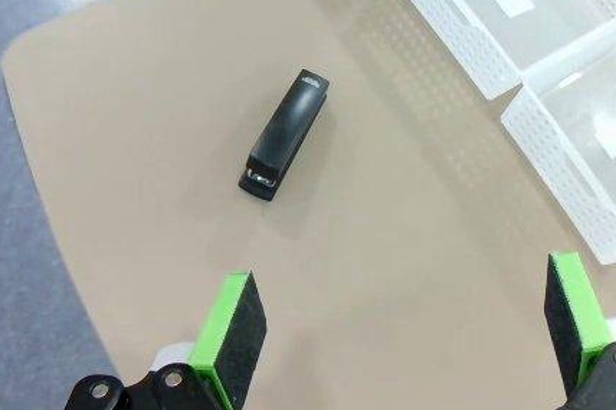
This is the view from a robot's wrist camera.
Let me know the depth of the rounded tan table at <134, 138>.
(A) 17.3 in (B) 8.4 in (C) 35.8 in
(A)
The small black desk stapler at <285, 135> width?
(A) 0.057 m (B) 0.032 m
(B)
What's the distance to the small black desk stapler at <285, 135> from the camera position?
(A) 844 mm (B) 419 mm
(B)
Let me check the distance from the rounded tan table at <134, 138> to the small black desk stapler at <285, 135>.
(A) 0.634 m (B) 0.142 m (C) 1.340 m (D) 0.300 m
(B)
